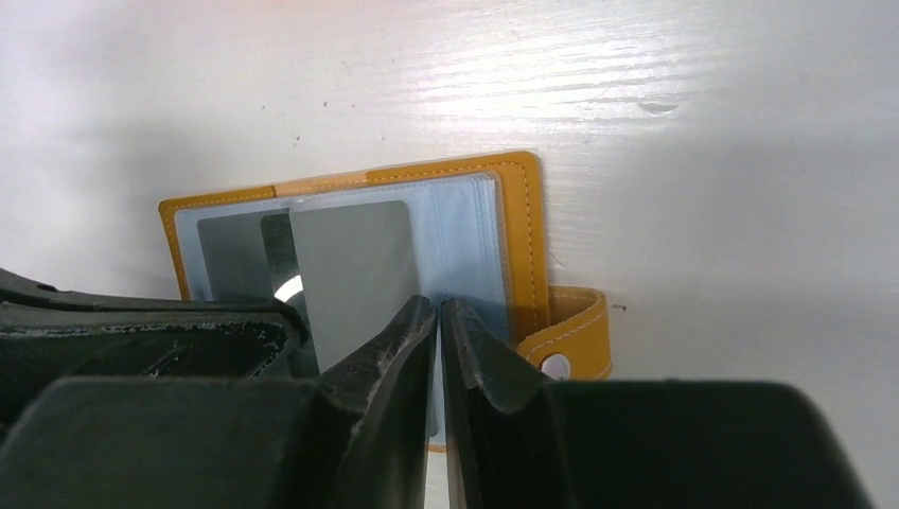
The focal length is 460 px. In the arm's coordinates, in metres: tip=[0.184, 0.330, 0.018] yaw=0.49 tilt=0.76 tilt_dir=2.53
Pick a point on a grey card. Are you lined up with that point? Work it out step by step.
Grey card: at (354, 246)
Where the gripper would land if it went straight down: (441, 306)
Error right in the image ≈ -0.035 m
Error up in the image ≈ 0.017 m
Image right, in the arm's axes = (cos(yaw), sin(yaw)) = (cos(0.49), sin(0.49)) = (0.882, 0.471)
Image up, in the arm's axes = (-sin(yaw), cos(yaw)) = (-0.471, 0.882)
Move = error right × image right + error up × image up = -0.035 × (0.882, 0.471) + 0.017 × (-0.471, 0.882) = (-0.039, -0.001) m
Target = tip + move = (0.184, 0.330) + (-0.039, -0.001) = (0.145, 0.329) m
Length of the move = √((-0.039)² + (-0.001)²) = 0.039 m
Lined up (within 0.02 m)? 0.039 ≥ 0.02, so no
